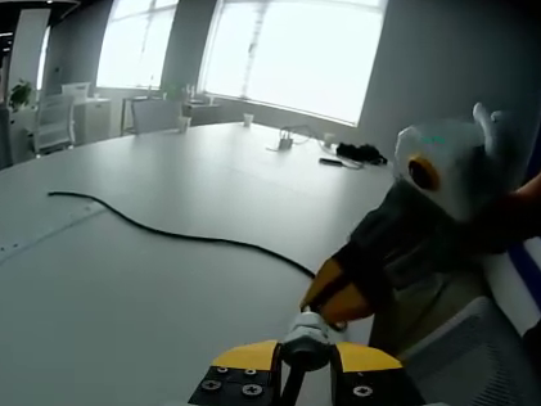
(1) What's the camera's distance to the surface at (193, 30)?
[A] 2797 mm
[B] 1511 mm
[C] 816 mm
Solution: A
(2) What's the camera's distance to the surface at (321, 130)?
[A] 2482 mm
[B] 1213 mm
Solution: A
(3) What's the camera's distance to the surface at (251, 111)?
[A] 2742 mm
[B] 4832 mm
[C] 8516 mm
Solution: A
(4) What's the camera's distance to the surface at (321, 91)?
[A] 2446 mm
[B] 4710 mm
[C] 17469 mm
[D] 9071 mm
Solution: A
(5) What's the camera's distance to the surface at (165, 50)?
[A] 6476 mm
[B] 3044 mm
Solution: B
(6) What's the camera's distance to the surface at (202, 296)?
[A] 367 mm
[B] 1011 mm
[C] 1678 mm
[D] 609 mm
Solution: A
